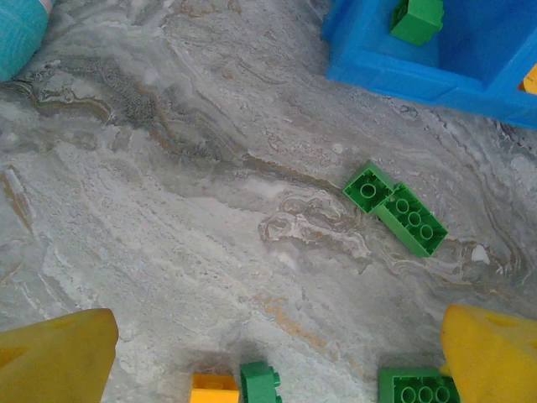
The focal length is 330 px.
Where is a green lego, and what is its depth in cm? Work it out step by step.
Location: (416, 18)
Edges: (391, 23), (441, 23)
Size in the image = 441 - 391 = 50 px
True size ≈ 4.8 cm
Depth = focal length · true size / size in the image = 330 · 4.8 / 50 = 31.7 cm
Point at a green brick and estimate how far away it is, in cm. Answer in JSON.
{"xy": [401, 385], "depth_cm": 26.4}
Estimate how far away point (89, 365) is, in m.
0.081
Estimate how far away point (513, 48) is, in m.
0.268
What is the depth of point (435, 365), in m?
0.292
